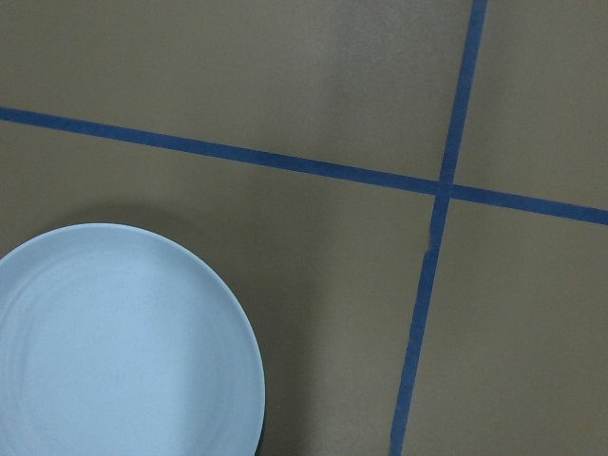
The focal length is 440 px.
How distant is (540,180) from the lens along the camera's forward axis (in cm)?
30.5

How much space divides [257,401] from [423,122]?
225mm

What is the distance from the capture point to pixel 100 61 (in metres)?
0.325

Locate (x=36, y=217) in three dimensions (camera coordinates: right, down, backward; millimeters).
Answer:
(-203, -7, -331)

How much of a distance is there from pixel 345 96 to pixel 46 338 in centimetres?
28.0

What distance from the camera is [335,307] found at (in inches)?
12.42

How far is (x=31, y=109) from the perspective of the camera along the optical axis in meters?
0.329

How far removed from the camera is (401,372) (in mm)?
312

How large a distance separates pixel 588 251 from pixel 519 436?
13.8 centimetres

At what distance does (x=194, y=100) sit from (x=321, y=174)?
108 mm

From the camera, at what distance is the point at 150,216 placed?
32.5cm

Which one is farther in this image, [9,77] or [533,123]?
[9,77]

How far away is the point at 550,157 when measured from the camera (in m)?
0.304

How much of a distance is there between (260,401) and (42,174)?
232 millimetres

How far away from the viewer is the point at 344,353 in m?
0.315

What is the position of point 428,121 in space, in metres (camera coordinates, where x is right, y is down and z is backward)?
(0.087, -0.074, -0.310)

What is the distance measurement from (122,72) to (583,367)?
392 millimetres

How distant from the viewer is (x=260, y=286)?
0.320 m

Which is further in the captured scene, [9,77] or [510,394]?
[9,77]

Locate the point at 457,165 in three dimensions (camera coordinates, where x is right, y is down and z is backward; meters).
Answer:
(0.107, -0.043, -0.309)
